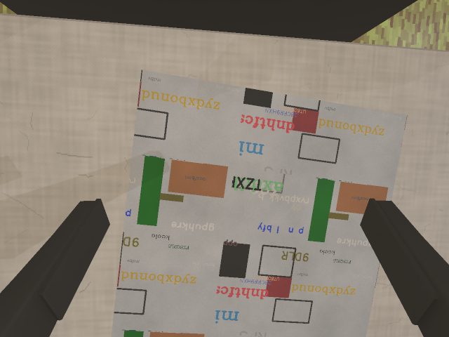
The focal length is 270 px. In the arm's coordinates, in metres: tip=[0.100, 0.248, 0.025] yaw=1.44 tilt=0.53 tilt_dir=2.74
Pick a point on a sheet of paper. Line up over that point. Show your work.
Sheet of paper: pixel (250, 213)
Where the gripper would land: (213, 180)
Offset right in the picture ≈ 0.029 m
Offset up in the picture ≈ -0.026 m
Picture right, in the arm's axes = (cos(yaw), sin(yaw)) = (cos(1.44), sin(1.44)) = (0.130, 0.991)
Picture up, in the arm's axes = (-sin(yaw), cos(yaw)) = (-0.991, 0.130)
Move = offset right * picture right + offset up * picture up = 0.029 * (0.130, 0.991) + (-0.026) * (-0.991, 0.130) = (0.030, 0.025) m
Goal = tip + move = (0.100, 0.248) + (0.030, 0.025) = (0.130, 0.273) m
Length of the move = sqrt(0.030^2 + 0.025^2) = 0.039 m
Lined up before moving (within 0.02 m)? 0.039 >= 0.02, so no
